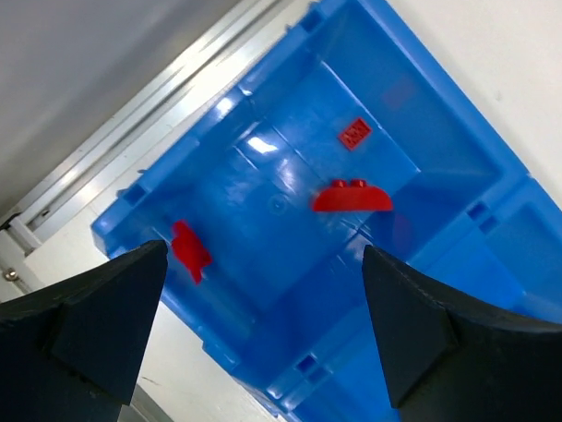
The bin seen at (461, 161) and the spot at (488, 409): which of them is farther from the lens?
The bin seen at (461, 161).
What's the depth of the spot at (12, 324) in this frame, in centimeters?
6 cm.
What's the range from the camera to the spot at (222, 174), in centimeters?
31 cm.
